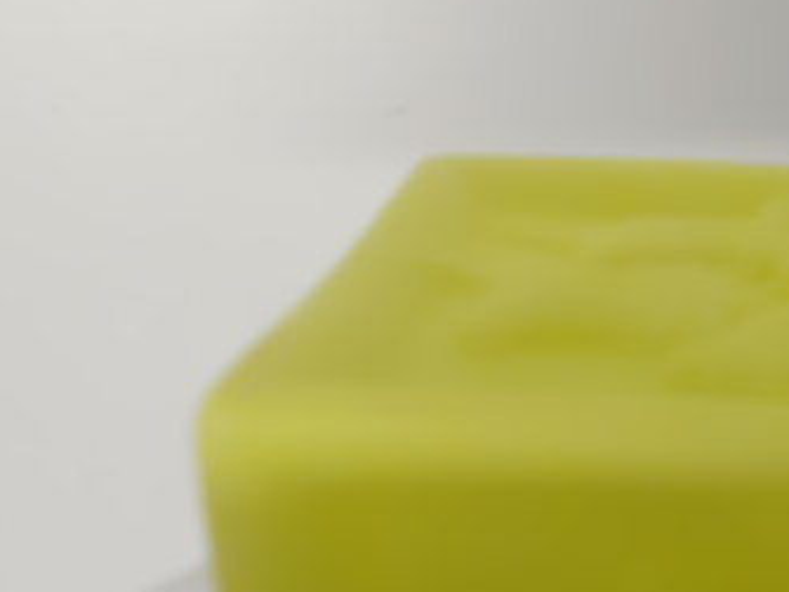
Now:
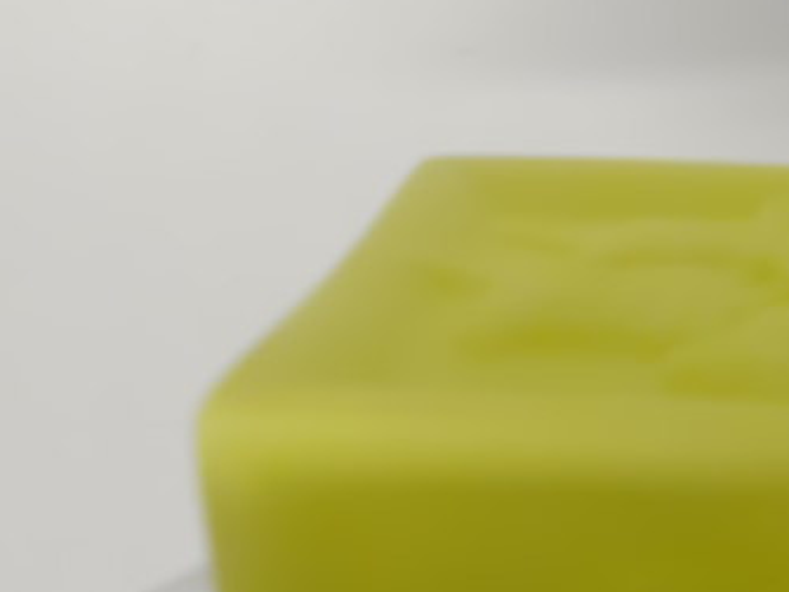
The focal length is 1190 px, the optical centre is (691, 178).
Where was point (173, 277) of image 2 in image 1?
[37, 393]
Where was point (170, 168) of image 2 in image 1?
[29, 260]
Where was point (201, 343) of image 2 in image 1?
[75, 473]
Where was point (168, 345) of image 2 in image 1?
[34, 475]
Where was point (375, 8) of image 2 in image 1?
[283, 59]
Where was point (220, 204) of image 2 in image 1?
[92, 303]
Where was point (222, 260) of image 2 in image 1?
[98, 372]
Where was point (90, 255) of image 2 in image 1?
out of view
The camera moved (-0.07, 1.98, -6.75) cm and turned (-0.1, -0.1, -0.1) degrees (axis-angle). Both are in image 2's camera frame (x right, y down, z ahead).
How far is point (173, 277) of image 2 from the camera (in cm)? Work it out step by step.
In image 1: (37, 393)
Lens distortion: small
Corrected for the turn = (37, 393) rotated by (0.1, 0.1, 0.1) degrees = (40, 390)
Parallax in x = 40 - 173 = -133 px
Pixels from centre = 40 - 691 = -651 px
Depth = (focal length * move right - pixels from centre * move ahead) / parallax = (1190 * (-0.07) - (-651) * (-6.75)) / (-133) = (-83.3 - 4394.25) / (-133) = -4477.55 / (-133) = 33.7 cm
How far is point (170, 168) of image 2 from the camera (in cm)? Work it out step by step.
In image 1: (29, 260)
Lens distortion: small
Corrected for the turn = (29, 260) rotated by (0.1, 0.1, 0.1) degrees = (32, 257)
Parallax in x = 32 - 170 = -138 px
Pixels from centre = 32 - 691 = -659 px
Depth = (focal length * move right - pixels from centre * move ahead) / parallax = (1190 * (-0.07) - (-659) * (-6.75)) / (-138) = (-83.3 - 4448.25) / (-138) = -4531.55 / (-138) = 32.8 cm
